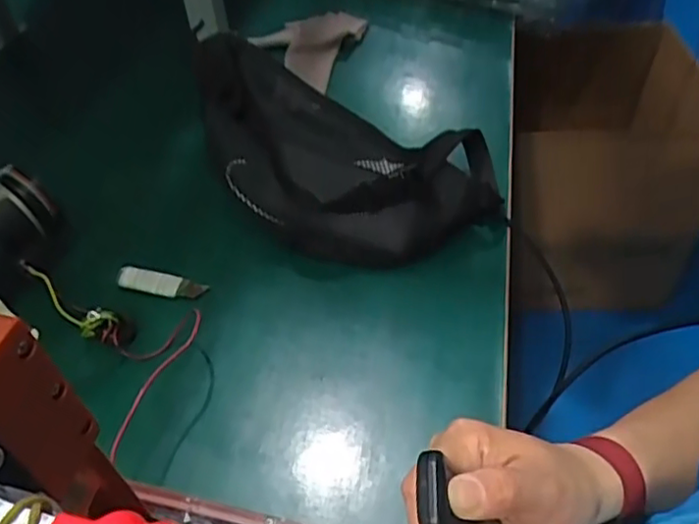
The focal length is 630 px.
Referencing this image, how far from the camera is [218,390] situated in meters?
0.538

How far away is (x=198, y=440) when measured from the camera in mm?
512

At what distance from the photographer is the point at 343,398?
20.72 inches

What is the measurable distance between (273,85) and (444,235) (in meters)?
0.213

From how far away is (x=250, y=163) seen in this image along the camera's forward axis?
0.579m

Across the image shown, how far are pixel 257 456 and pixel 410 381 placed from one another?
14.3cm

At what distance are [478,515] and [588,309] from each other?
1.261 meters

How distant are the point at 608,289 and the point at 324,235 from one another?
98.1 centimetres

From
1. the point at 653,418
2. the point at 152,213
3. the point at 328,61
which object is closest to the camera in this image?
the point at 653,418

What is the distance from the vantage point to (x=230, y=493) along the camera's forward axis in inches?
19.46

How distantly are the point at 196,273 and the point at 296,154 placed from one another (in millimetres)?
156

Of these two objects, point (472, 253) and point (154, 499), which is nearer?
point (154, 499)

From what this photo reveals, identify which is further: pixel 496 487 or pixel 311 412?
pixel 311 412

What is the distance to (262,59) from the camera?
555 mm

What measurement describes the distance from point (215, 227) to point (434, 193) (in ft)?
0.698

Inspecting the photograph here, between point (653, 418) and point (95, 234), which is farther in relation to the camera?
point (95, 234)

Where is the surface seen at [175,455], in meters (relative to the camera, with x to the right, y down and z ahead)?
(-0.139, 0.155, 0.504)

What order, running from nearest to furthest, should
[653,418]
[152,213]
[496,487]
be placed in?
1. [496,487]
2. [653,418]
3. [152,213]

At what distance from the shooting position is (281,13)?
946 millimetres

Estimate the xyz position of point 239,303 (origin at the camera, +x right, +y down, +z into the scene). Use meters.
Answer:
(-0.103, 0.039, 0.586)

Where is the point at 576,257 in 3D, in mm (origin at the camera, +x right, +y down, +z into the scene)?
(463, -9, 1282)

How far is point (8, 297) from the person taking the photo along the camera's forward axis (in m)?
0.578

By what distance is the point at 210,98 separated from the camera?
56.6cm
